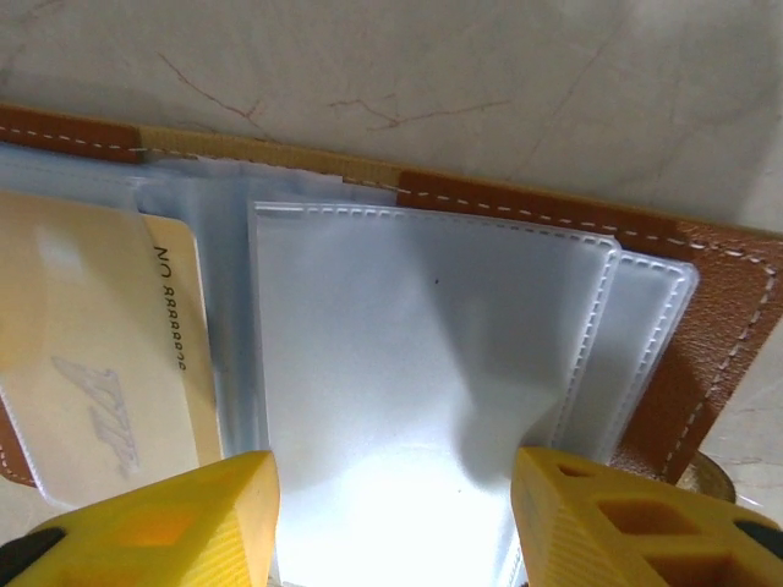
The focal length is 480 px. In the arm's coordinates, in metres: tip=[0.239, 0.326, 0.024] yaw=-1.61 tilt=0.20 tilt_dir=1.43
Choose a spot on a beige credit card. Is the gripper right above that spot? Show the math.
Beige credit card: pixel (107, 373)
Where the gripper would land: (396, 465)
Error right in the picture ≈ -0.058 m
Error up in the picture ≈ 0.017 m
Picture right, in the arm's axes = (cos(yaw), sin(yaw)) = (cos(-1.61), sin(-1.61)) = (-0.039, -0.999)
Picture up, in the arm's axes = (-sin(yaw), cos(yaw)) = (0.999, -0.039)
Move = error right · picture right + error up · picture up = -0.058 · (-0.039, -0.999) + 0.017 · (0.999, -0.039) = (0.019, 0.057) m
Target = tip + move = (0.239, 0.326) + (0.019, 0.057) = (0.258, 0.383) m
Length of the move = √(0.019² + 0.057²) = 0.060 m
Lined up (within 0.02 m)? 0.060 ≥ 0.02, so no
